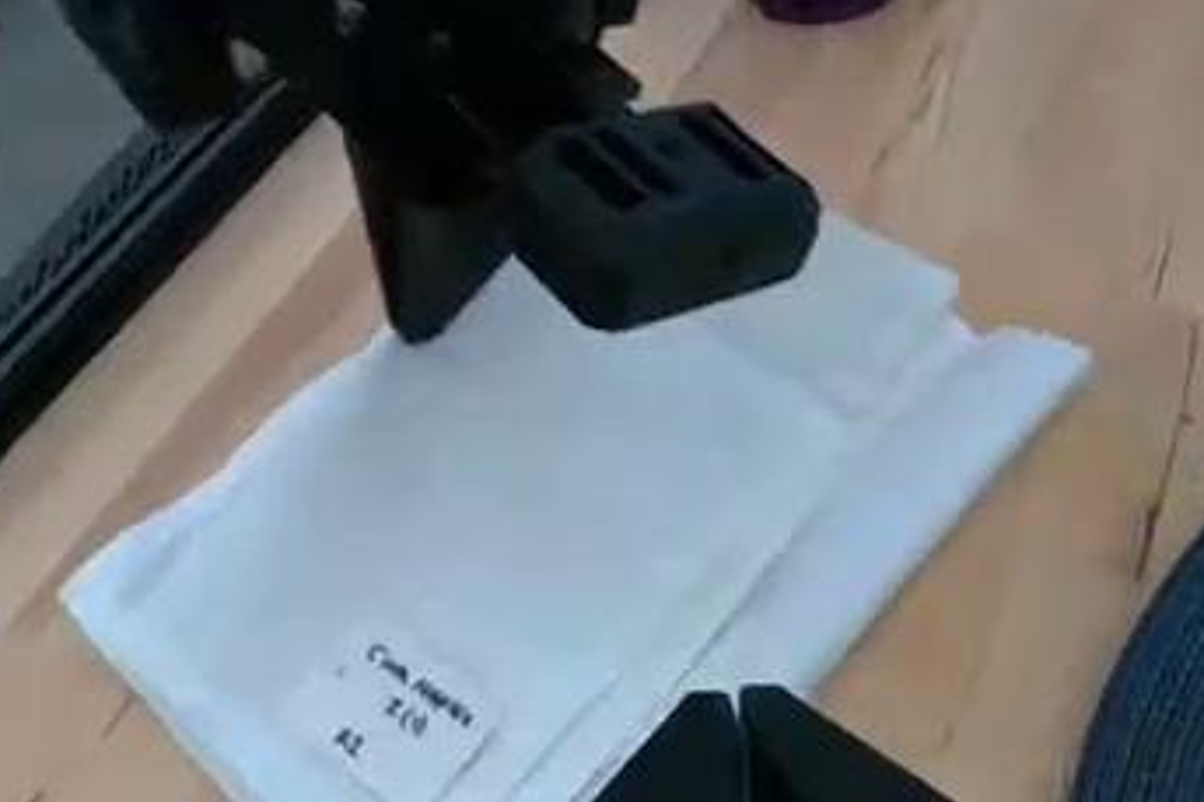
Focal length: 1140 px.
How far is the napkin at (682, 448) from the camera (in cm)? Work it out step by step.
Actual size: about 25.7 cm
Edge pixels: (213, 777), (942, 267)
Size in pixels = sqrt((942 - 213)^2 + (777 - 267)^2) = 890 px
Depth = focal length * actual size / size in pixels = 1140 * 25.7 / 890 = 32.9 cm
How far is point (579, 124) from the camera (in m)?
0.201
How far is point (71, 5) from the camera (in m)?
0.179
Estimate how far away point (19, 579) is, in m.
0.340
